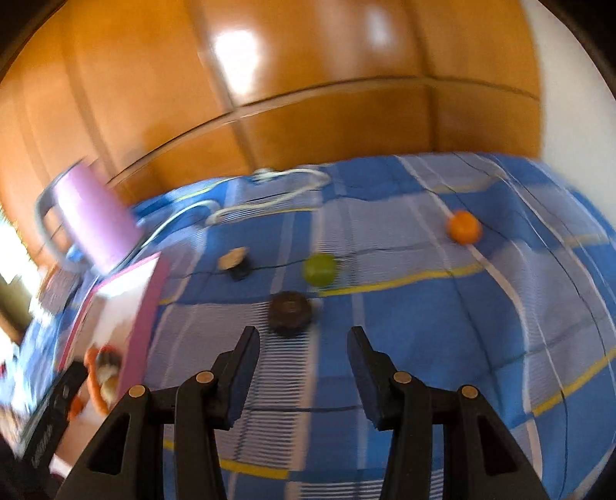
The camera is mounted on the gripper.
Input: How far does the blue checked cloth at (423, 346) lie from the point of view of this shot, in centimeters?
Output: 15.2 cm from the camera.
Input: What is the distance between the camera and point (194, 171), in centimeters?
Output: Estimated at 46.7 cm.
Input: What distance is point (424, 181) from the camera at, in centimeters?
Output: Looks like 31.9 cm.
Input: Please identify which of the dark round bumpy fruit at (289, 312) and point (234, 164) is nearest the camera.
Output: The dark round bumpy fruit at (289, 312).
